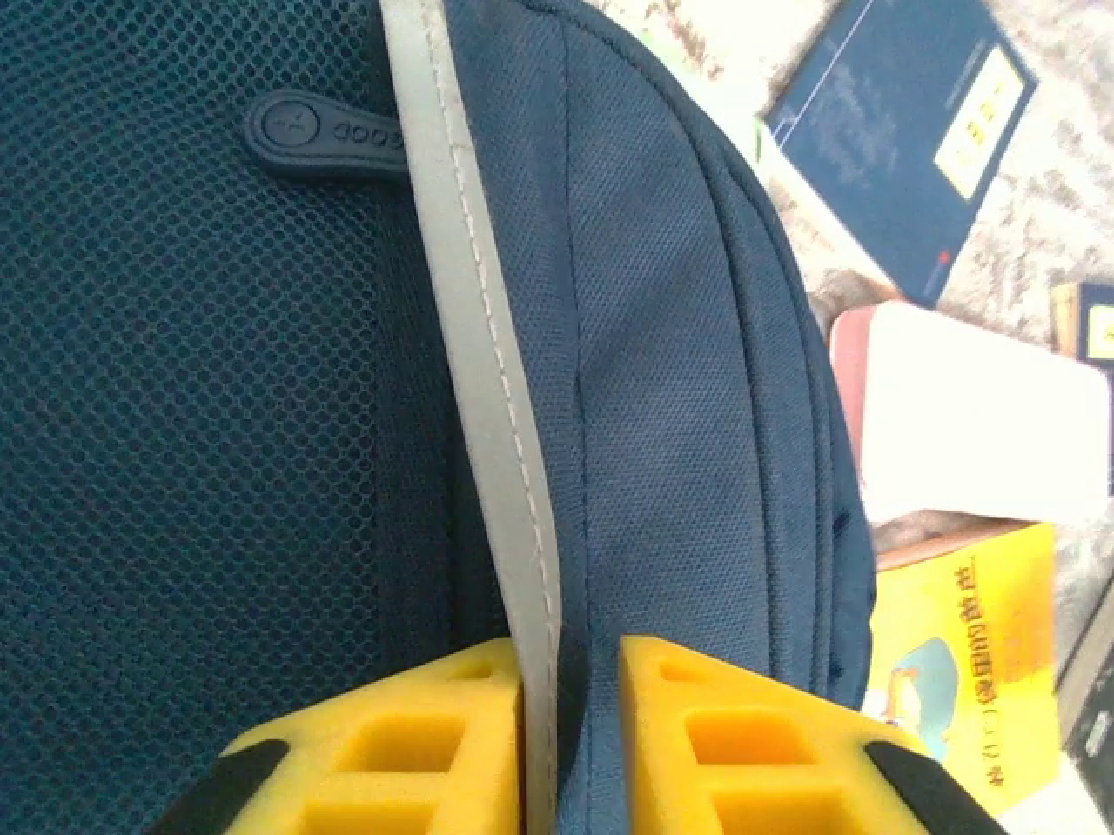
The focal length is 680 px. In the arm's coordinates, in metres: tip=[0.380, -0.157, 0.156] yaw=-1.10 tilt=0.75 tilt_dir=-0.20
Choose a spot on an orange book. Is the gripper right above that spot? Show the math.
Orange book: at (965, 644)
Going straight down, the gripper lands at: (367, 578)
Gap right in the image ~ 0.295 m
Gap up in the image ~ -0.051 m
Image right, in the arm's axes = (cos(yaw), sin(yaw)) = (cos(-1.10), sin(-1.10)) = (0.454, -0.891)
Image up, in the arm's axes = (-sin(yaw), cos(yaw)) = (0.891, 0.454)
Move = gap right * image right + gap up * image up = 0.295 * (0.454, -0.891) + (-0.051) * (0.891, 0.454) = (0.088, -0.286) m
Target = tip + move = (0.380, -0.157) + (0.088, -0.286) = (0.468, -0.443) m
Distance to move = sqrt(0.088**2 + (-0.286)**2) = 0.299 m
Lined up (within 0.02 m)? 0.299 >= 0.02, so no
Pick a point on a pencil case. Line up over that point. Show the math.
Pencil case: at (977, 418)
Going straight down, the gripper lands at: (367, 578)
Gap right in the image ~ 0.287 m
Gap up in the image ~ 0.058 m
Image right, in the arm's axes = (cos(yaw), sin(yaw)) = (cos(-1.10), sin(-1.10)) = (0.454, -0.891)
Image up, in the arm's axes = (-sin(yaw), cos(yaw)) = (0.891, 0.454)
Move = gap right * image right + gap up * image up = 0.287 * (0.454, -0.891) + 0.058 * (0.891, 0.454) = (0.182, -0.229) m
Target = tip + move = (0.380, -0.157) + (0.182, -0.229) = (0.562, -0.386) m
Distance to move = sqrt(0.182**2 + (-0.229)**2) = 0.293 m
Lined up already (within 0.02 m)? 0.293 >= 0.02, so no
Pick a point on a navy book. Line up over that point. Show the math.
Navy book: at (905, 122)
Going straight down, the gripper lands at: (367, 578)
Gap right in the image ~ 0.261 m
Gap up in the image ~ 0.207 m
Image right, in the arm's axes = (cos(yaw), sin(yaw)) = (cos(-1.10), sin(-1.10)) = (0.454, -0.891)
Image up, in the arm's axes = (-sin(yaw), cos(yaw)) = (0.891, 0.454)
Move = gap right * image right + gap up * image up = 0.261 * (0.454, -0.891) + 0.207 * (0.891, 0.454) = (0.303, -0.139) m
Target = tip + move = (0.380, -0.157) + (0.303, -0.139) = (0.683, -0.296) m
Distance to move = sqrt(0.303**2 + (-0.139)**2) = 0.333 m
Lined up already (within 0.02 m)? 0.333 >= 0.02, so no
